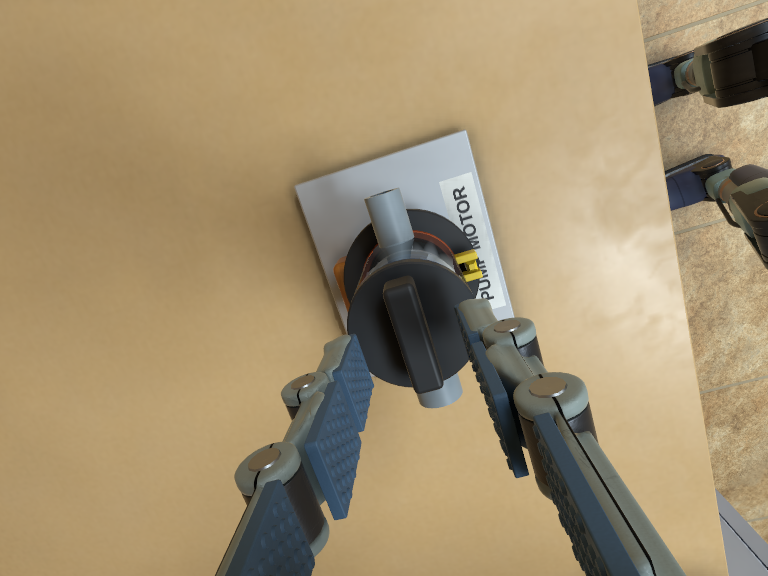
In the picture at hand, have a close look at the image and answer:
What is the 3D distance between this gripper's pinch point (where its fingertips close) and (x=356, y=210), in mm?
175

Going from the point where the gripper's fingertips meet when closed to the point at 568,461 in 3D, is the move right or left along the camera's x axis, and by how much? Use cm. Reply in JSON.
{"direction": "right", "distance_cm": 2.2}

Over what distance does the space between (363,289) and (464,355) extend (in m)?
0.054

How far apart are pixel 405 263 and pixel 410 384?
56mm

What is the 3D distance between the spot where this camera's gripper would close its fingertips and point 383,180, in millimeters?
178

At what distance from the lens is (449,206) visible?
31.6 cm

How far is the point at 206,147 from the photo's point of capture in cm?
32.5

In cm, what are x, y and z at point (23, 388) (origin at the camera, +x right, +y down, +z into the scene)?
(-29.3, 8.2, 38.2)

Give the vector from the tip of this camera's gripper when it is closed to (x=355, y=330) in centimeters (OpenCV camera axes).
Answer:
(-2.3, -1.0, 4.1)

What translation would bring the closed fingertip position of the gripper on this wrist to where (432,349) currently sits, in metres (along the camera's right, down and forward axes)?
(0.009, -0.004, 0.025)

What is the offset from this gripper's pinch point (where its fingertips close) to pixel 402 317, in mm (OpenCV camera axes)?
(-3, -17, 20)

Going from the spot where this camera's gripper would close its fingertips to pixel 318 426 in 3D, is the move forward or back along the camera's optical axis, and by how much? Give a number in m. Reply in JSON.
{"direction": "back", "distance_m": 0.043}

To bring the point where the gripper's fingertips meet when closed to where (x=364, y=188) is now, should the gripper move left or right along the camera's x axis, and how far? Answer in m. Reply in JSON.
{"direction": "left", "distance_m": 0.024}

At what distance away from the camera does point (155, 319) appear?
36.1 centimetres

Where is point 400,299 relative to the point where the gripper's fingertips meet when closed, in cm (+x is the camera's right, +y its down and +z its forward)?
(-0.4, -2.4, 1.8)

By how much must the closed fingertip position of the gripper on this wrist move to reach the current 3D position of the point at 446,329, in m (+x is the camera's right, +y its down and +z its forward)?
(0.017, -0.011, 0.039)

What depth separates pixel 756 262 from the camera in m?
1.177

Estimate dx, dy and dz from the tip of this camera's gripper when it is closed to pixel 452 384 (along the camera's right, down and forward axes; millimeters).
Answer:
(24, 20, 70)

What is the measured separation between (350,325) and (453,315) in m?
0.045

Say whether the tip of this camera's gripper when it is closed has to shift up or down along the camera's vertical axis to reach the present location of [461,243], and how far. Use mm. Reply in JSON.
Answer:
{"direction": "up", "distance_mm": 56}
